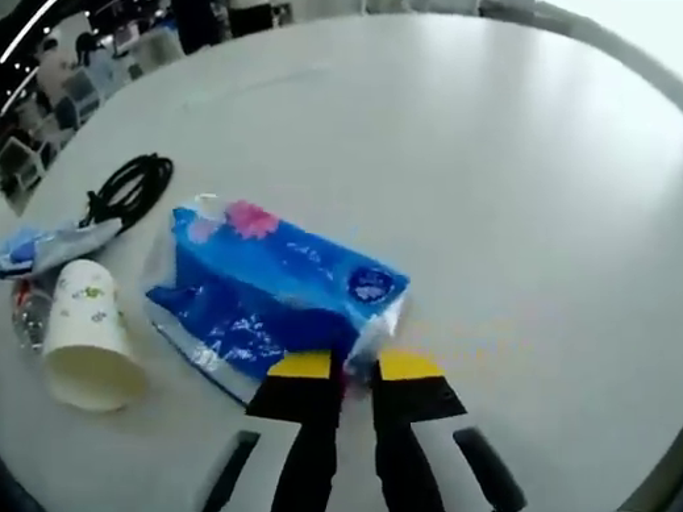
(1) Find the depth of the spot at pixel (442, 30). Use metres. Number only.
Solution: 0.504
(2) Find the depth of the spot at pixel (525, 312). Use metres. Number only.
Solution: 0.132
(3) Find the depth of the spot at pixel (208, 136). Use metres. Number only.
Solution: 0.276
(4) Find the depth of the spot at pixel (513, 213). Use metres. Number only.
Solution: 0.170
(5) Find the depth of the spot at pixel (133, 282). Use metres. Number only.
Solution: 0.173
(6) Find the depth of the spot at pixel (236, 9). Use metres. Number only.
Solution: 1.495
